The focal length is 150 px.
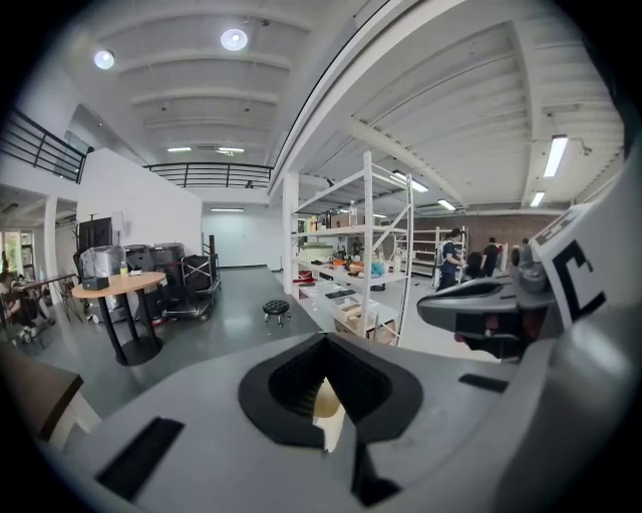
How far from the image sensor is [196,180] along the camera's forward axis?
3.568 m

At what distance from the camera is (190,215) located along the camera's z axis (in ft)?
8.192

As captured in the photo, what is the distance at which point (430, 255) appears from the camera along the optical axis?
16.576 ft

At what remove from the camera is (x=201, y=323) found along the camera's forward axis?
1.566 m

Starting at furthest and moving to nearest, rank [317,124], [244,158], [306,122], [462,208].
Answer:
[244,158] > [462,208] > [306,122] > [317,124]

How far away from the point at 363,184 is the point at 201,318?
2476 millimetres

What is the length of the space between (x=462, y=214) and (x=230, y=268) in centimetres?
877.9

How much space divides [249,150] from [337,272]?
25.366 feet

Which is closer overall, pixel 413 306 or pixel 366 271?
pixel 366 271

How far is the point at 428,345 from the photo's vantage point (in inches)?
65.49

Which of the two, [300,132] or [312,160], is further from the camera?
[312,160]

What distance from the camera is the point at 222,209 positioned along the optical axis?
175.07 inches

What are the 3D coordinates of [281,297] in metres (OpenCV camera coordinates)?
(-0.781, 0.714, 2.648)

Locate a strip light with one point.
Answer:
[553, 155]

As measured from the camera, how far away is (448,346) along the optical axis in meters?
1.560

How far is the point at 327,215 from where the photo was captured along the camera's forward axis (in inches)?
60.71

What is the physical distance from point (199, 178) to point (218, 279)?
10.907 ft

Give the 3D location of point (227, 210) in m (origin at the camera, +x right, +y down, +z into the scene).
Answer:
(-3.470, -1.679, 4.756)
